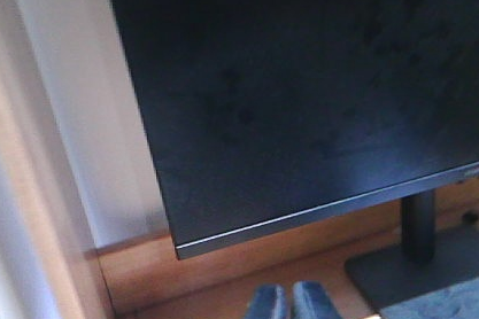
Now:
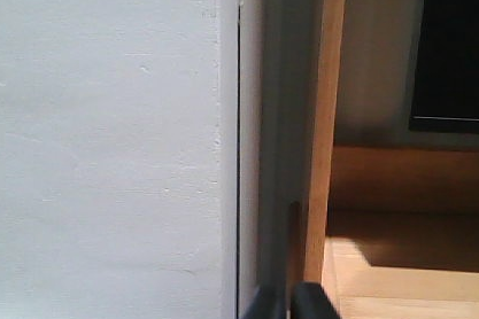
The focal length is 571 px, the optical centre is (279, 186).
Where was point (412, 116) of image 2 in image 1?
[177, 244]
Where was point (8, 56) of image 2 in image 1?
out of view
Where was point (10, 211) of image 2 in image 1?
out of view
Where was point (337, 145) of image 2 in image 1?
[124, 245]
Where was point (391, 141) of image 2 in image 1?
hidden
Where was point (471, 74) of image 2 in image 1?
[221, 190]
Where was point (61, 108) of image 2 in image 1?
out of view
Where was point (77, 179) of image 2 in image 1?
out of view
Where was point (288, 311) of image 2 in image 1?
on the gripper
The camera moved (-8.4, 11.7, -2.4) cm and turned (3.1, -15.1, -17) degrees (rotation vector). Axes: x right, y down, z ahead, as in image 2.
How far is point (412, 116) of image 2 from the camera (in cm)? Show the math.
In image 1: (177, 244)
Lens distortion: small
Without the rotation = (177, 244) rotated by (-3.1, 15.1, 17) degrees = (309, 264)
Disparity in y = 264 - 116 = 148 px
Pixels from centre = 264 - 186 = 78 px
Depth = (focal length × move down - pixels from centre × move ahead) / disparity = (571 × 11.7 - 78 × (-2.4)) / 148 = (6680.7 - (-187.2)) / 148 = 6867.9 / 148 = 46.4 cm
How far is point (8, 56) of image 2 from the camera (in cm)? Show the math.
In image 1: out of view, so can't triangulate
Depth by eye ≈ 42.8 cm
